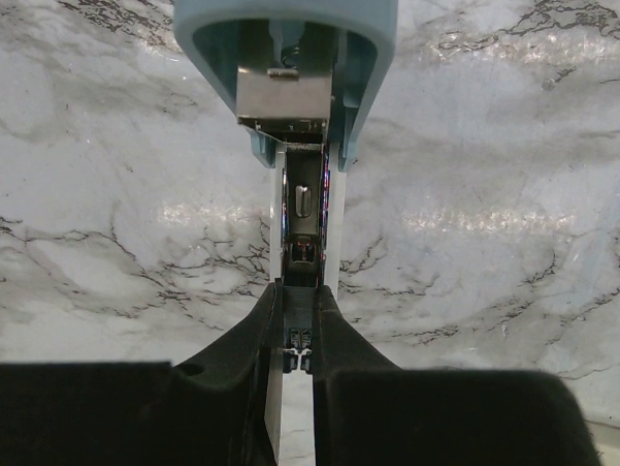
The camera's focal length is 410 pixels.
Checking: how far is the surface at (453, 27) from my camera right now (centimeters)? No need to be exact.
15 cm
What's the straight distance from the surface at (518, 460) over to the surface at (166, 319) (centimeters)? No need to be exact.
19 cm
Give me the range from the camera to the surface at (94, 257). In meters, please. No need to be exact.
0.18 m
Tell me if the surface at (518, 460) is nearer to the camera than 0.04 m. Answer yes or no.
Yes
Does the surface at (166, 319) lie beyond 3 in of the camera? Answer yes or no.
Yes
